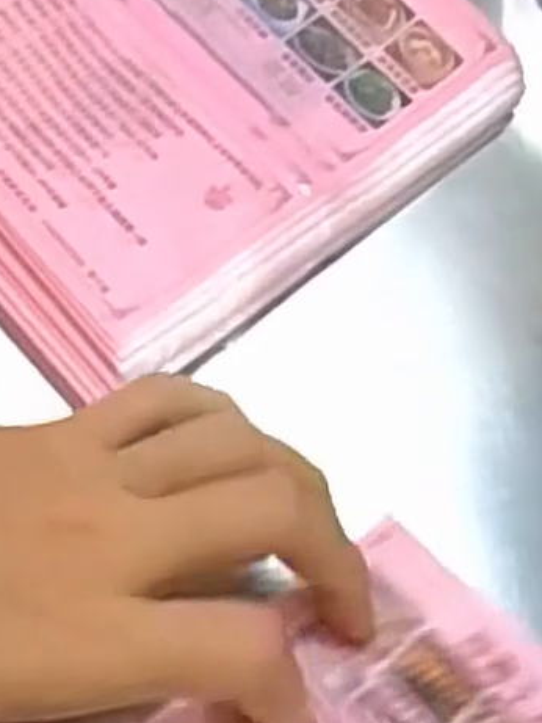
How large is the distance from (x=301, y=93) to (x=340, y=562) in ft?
0.47

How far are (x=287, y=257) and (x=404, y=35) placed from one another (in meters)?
0.09

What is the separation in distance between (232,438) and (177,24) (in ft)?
0.48

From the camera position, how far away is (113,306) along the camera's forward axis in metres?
0.30

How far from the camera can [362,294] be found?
37.0cm

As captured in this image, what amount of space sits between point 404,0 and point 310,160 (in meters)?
0.07

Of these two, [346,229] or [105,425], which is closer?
[105,425]

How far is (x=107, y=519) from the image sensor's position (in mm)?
256

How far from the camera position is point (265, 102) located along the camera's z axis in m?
0.34

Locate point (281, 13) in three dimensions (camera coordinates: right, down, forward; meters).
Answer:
(0.003, -0.108, 0.355)

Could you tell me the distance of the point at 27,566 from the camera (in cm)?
24.3

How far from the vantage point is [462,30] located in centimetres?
35.6

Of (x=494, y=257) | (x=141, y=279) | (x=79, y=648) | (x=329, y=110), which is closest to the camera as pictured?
(x=79, y=648)

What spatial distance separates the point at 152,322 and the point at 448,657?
112 mm

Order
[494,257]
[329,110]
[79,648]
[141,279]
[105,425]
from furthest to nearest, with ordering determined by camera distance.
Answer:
[494,257]
[329,110]
[141,279]
[105,425]
[79,648]

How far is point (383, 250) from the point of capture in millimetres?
361

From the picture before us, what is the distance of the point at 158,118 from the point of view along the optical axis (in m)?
0.33

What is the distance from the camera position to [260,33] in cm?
35.2

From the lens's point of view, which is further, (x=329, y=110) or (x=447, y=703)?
(x=329, y=110)

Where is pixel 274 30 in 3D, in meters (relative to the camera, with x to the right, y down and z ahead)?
(0.001, -0.102, 0.353)

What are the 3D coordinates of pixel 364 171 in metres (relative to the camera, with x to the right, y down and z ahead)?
(0.027, -0.056, 0.338)

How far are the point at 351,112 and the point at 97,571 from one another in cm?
16.4
